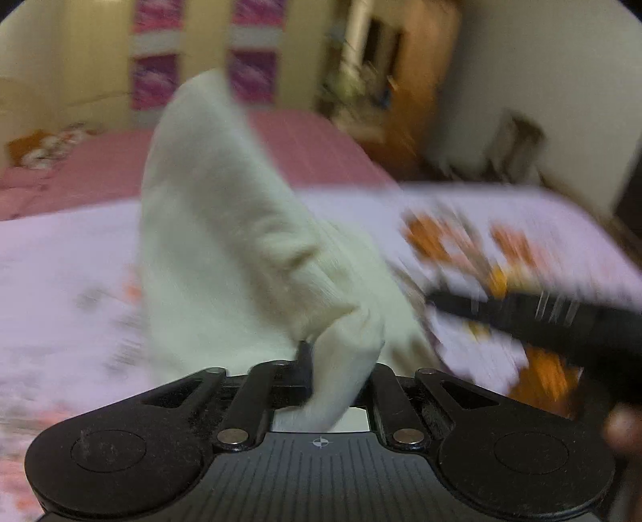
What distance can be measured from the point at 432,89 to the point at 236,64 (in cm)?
175.1

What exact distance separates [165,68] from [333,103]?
156.4cm

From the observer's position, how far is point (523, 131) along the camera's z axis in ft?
5.540

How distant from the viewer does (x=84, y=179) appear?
0.947 metres

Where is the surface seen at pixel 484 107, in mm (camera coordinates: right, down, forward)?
(1411, -1482, 1971)

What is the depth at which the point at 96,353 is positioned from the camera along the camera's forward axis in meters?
0.198

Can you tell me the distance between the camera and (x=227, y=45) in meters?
1.565

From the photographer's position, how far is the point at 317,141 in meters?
1.355

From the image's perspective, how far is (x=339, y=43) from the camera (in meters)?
2.034

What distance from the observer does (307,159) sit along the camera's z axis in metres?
1.164

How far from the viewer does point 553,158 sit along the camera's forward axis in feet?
4.958

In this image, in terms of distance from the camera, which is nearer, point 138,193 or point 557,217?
point 557,217

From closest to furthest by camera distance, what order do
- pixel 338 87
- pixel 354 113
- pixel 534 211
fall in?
pixel 534 211, pixel 338 87, pixel 354 113

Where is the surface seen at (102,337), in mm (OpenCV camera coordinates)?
(-192, 50, 210)

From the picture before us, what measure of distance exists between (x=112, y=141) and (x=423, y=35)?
9.500 ft

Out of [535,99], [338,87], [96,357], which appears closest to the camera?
[96,357]

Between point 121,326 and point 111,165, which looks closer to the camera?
point 121,326

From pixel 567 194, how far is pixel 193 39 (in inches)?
103.55

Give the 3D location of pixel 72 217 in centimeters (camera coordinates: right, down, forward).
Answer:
(-36.5, -9.2, 32.0)

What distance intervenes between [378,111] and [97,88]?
434.1 centimetres

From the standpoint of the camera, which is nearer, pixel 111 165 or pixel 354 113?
pixel 111 165

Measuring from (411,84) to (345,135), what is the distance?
184.4 centimetres

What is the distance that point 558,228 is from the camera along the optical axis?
49.7cm
